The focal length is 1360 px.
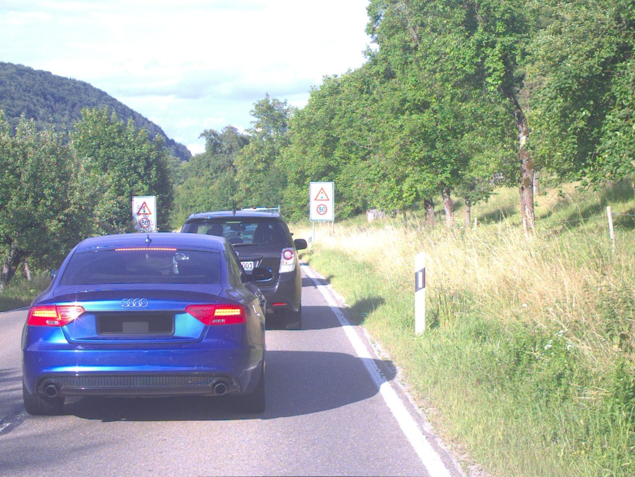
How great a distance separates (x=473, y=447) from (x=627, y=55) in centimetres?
1810

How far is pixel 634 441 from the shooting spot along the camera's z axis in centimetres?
816

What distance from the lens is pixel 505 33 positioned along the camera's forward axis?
30.3m

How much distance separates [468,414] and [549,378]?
1063mm

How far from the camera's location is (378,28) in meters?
47.7

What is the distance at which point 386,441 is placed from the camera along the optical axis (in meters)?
9.34

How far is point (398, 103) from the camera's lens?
4323 cm

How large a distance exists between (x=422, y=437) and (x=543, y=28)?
21.6 meters

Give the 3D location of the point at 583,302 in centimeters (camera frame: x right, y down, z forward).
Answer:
(272, 64, 1392)

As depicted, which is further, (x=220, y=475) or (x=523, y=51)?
(x=523, y=51)

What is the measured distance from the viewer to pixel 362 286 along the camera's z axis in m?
27.7

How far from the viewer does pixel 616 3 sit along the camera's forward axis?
2705 centimetres

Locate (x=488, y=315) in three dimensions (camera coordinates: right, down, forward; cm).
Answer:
(188, 83, 1497)

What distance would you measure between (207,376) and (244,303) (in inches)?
22.7

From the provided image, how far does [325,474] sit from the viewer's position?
8103 millimetres

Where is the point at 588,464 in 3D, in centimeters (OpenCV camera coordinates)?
(155, 129, 783)

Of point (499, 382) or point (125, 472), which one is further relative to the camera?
point (499, 382)

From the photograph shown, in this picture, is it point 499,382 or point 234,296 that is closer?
point 234,296

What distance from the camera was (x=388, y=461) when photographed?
861 centimetres

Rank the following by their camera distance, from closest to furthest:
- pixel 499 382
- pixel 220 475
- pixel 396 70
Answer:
1. pixel 220 475
2. pixel 499 382
3. pixel 396 70

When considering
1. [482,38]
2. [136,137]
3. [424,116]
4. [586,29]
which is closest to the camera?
[586,29]

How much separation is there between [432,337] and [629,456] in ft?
25.7

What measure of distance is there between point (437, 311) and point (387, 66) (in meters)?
31.8
